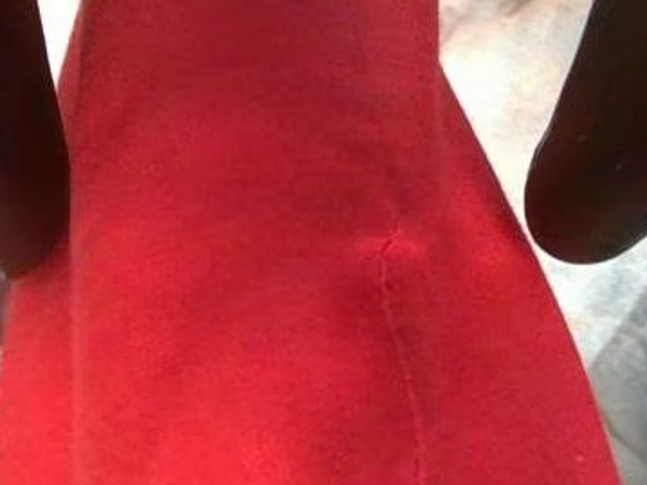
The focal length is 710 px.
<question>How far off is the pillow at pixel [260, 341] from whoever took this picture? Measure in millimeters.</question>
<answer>71 mm</answer>
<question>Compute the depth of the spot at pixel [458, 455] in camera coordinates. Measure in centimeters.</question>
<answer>7.6 cm</answer>
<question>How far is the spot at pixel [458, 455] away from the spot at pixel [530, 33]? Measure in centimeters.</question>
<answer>68.7 cm</answer>
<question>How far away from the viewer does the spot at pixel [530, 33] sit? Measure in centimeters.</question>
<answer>69.9 cm</answer>
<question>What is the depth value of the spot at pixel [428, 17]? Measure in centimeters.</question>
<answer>10.7 cm</answer>
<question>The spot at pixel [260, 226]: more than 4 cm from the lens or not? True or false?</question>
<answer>true</answer>
